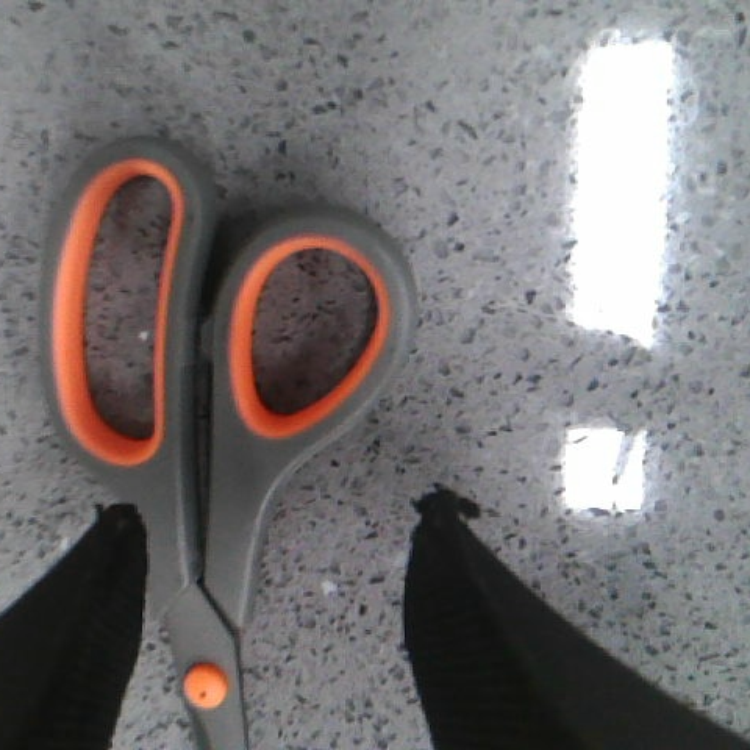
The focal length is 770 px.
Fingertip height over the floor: 5.5 centimetres
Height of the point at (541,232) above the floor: 0.0 centimetres
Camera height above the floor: 16.0 centimetres
